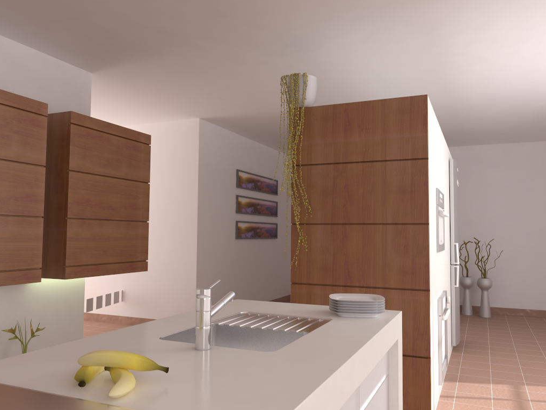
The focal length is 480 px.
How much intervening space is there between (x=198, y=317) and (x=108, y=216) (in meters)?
2.62

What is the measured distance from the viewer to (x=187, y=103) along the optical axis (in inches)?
198

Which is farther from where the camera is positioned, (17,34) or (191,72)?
(191,72)

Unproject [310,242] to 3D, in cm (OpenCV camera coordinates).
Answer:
(25, 25, 319)

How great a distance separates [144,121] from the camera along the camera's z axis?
585 centimetres

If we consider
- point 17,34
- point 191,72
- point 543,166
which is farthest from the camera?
point 543,166

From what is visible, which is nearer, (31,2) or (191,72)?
(31,2)

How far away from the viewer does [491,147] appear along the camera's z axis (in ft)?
23.3

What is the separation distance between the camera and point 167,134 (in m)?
5.82

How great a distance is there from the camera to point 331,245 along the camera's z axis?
313 cm

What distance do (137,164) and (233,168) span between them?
2.45m

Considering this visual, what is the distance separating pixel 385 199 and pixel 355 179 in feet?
0.77

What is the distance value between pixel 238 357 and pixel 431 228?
2114mm

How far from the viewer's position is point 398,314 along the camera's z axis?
200cm

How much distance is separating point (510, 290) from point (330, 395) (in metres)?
6.70

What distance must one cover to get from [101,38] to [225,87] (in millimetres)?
1336

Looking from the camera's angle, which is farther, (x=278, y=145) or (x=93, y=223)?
(x=278, y=145)

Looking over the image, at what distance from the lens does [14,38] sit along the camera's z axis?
337 cm

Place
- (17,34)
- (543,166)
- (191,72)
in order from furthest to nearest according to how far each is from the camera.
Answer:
1. (543,166)
2. (191,72)
3. (17,34)

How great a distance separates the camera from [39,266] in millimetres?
3148

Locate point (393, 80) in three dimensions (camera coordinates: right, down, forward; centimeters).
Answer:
(107, -110, 423)

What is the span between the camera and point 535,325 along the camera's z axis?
605 cm

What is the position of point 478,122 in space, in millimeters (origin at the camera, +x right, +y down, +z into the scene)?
(2480, -993, 5758)
